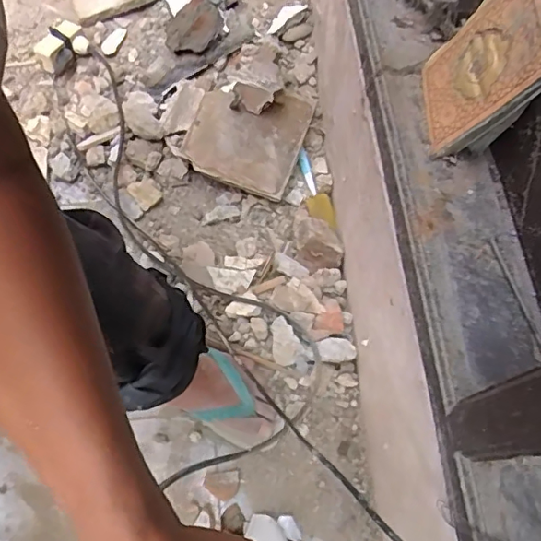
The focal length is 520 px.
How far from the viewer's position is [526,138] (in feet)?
1.623

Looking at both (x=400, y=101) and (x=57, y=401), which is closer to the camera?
(x=57, y=401)

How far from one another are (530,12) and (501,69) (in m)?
0.051

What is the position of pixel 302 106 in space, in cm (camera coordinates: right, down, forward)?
(5.8, -29.6, 93.4)

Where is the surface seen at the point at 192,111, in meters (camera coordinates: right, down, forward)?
(-0.141, -0.286, 0.937)

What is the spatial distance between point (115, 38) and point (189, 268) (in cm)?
54.7

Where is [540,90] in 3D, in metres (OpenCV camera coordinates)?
(0.238, -0.158, 0.453)

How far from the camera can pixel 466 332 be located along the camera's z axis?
486 millimetres

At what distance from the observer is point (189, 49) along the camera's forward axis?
987 millimetres

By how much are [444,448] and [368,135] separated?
374 mm

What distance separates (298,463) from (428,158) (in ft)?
1.629

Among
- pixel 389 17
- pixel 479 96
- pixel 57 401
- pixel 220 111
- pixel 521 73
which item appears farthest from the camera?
pixel 220 111

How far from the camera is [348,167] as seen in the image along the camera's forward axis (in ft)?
2.598

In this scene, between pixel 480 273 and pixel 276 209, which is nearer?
pixel 480 273

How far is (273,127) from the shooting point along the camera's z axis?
93.1 centimetres

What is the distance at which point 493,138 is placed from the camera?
1.674 feet

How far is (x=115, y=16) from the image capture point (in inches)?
43.08

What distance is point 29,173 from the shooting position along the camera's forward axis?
0.295 meters

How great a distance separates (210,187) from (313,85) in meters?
0.277

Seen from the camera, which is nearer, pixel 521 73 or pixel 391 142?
pixel 521 73

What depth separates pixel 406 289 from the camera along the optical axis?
543mm

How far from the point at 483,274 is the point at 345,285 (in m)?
0.365

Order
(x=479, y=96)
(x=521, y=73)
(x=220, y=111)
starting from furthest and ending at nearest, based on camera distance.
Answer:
1. (x=220, y=111)
2. (x=479, y=96)
3. (x=521, y=73)
